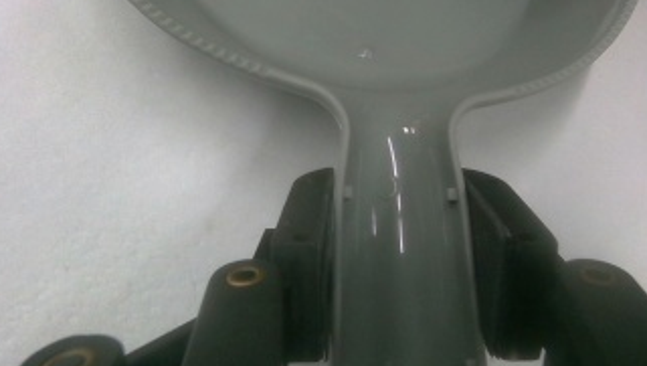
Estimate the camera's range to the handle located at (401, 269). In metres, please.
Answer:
Roughly 0.08 metres.
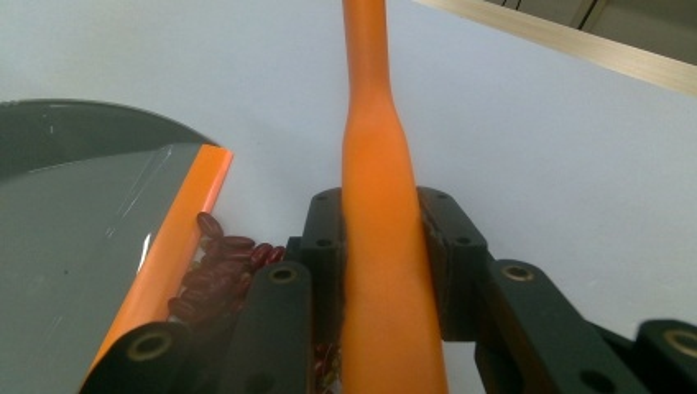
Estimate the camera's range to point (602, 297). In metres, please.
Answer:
Roughly 0.16 metres.
